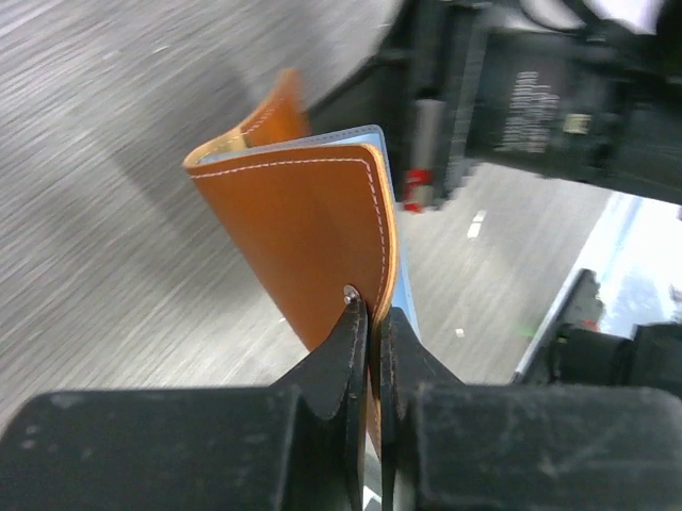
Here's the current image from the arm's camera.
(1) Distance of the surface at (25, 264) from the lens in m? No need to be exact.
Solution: 0.19m.
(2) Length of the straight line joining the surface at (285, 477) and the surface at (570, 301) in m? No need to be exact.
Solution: 0.50m.
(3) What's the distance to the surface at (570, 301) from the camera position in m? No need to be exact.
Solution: 0.47m.
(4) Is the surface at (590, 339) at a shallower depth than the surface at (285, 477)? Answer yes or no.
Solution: No.
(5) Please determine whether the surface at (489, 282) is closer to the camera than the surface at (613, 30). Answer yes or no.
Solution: No.
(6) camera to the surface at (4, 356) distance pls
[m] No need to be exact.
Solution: 0.19m.
